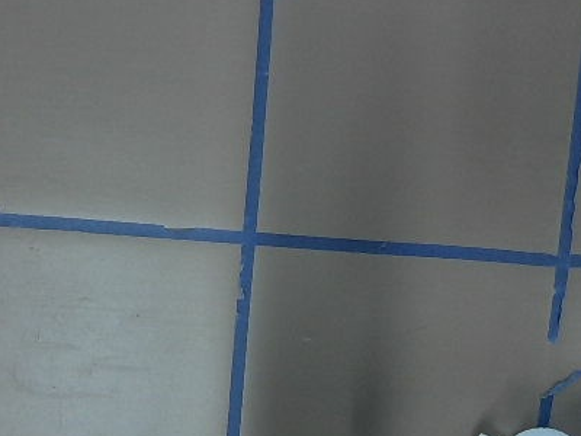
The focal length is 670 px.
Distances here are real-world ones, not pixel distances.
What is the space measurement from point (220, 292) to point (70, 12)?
0.231 meters

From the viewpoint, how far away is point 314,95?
0.505m

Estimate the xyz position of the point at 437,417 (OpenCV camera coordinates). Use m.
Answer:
(0.114, 0.155, 0.520)

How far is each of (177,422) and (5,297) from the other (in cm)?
16.0

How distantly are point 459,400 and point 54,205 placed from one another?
342 mm

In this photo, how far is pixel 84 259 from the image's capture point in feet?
1.622

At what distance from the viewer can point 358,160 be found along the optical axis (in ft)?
1.671

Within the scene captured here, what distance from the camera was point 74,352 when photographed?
19.50 inches

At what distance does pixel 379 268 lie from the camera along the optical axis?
51.3 centimetres

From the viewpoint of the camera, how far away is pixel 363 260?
0.512 m

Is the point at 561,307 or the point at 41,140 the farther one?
the point at 561,307

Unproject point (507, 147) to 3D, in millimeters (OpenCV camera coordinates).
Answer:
(162, -52, 519)

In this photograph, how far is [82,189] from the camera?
0.493 meters

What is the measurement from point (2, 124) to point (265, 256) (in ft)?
0.707

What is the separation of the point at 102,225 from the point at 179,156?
0.077m

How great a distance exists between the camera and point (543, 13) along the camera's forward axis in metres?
0.518

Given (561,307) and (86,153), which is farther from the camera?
(561,307)

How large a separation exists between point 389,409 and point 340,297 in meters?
0.096

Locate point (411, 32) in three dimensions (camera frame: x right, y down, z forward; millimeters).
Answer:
(89, -136, 510)

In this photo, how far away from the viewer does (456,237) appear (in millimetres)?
517
